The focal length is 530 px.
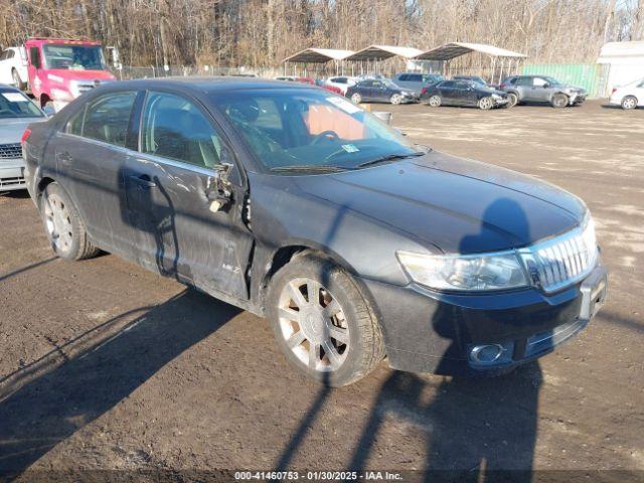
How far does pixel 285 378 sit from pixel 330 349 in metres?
0.38

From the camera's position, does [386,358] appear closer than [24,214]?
Yes

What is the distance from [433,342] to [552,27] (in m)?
63.4

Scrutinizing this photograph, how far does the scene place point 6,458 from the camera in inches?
98.7

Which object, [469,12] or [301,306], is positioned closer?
[301,306]

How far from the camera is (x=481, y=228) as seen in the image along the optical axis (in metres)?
2.71

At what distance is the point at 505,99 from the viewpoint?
2695 centimetres

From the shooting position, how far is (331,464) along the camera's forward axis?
2.50 metres

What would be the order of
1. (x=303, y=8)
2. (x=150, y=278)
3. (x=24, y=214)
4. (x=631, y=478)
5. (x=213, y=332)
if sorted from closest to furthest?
1. (x=631, y=478)
2. (x=213, y=332)
3. (x=150, y=278)
4. (x=24, y=214)
5. (x=303, y=8)

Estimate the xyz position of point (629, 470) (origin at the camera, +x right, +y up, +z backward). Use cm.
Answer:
(141, -105, -244)

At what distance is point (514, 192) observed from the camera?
3242 mm

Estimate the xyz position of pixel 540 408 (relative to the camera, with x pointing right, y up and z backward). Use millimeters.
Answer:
(1186, -902, -2895)

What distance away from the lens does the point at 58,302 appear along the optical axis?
417 centimetres

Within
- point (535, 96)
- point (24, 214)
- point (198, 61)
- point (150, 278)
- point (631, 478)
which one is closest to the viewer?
point (631, 478)

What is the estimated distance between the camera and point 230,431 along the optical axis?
2.72 m

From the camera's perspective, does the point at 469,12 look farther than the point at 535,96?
Yes

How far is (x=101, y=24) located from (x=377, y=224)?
42596mm

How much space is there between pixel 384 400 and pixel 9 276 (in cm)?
358

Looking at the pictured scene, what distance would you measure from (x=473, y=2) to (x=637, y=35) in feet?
56.0

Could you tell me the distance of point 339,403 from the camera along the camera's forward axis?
2945 millimetres

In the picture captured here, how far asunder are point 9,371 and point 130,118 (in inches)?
77.1

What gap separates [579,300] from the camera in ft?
9.28

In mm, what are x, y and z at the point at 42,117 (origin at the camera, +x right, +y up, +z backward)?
(-4349, 1936, -8320)
